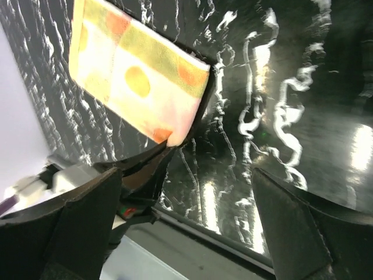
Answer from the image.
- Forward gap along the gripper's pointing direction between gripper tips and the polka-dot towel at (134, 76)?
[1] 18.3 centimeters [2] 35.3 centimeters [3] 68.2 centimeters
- 1
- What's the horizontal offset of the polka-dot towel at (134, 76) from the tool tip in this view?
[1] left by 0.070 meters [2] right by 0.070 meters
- 1
